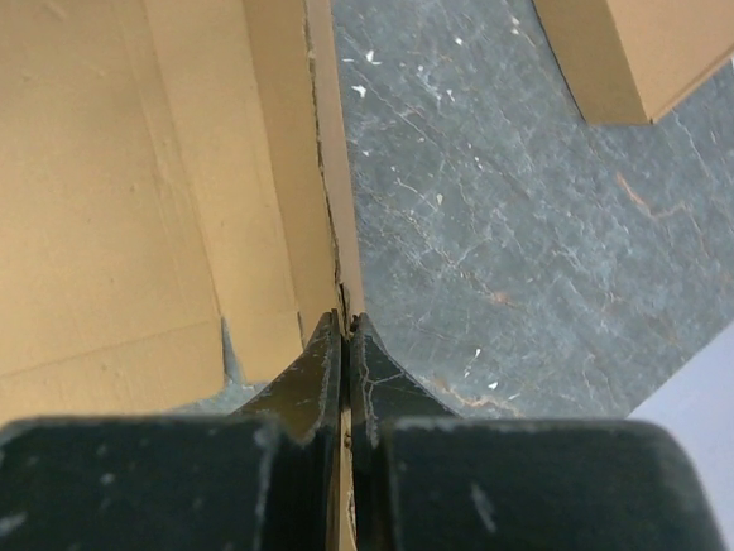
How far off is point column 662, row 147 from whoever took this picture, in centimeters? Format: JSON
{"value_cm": 49.4}
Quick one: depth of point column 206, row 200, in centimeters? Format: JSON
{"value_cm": 33.7}
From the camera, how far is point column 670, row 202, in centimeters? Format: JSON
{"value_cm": 52.1}
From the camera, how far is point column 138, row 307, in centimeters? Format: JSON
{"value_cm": 34.4}
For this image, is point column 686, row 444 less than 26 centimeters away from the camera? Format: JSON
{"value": false}
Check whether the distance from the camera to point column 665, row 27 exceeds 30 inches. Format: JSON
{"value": false}
